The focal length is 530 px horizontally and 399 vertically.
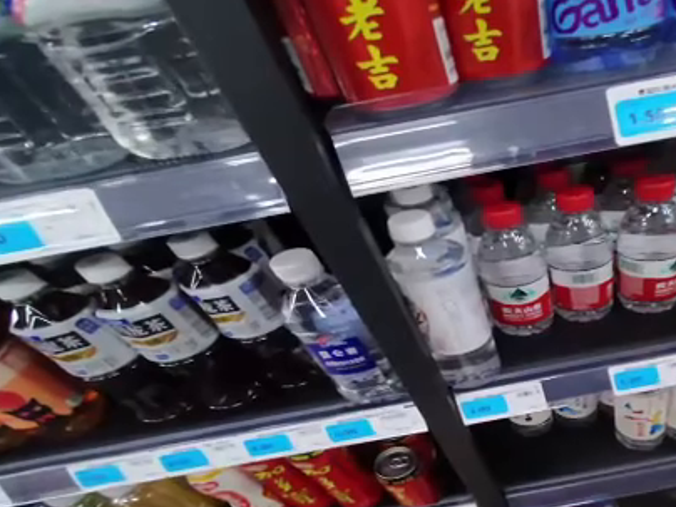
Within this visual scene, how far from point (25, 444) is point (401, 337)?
17.69 inches

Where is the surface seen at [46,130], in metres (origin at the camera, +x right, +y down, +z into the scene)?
(-0.137, -0.076, 0.336)

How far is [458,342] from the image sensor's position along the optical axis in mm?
406

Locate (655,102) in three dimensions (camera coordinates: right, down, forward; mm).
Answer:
(167, -107, 273)

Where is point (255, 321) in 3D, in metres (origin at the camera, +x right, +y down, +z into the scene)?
(-0.065, 0.076, 0.465)

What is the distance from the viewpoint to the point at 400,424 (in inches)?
18.01

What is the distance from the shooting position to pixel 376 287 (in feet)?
1.150

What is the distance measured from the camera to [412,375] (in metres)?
0.413

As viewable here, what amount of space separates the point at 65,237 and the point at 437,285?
0.217m

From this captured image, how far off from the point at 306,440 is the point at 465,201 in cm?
32.5

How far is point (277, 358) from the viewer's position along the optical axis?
1.649 feet

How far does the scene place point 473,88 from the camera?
0.318m

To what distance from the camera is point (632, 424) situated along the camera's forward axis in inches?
21.32

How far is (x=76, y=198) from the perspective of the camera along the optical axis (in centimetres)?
34.1

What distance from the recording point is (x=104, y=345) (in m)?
0.481
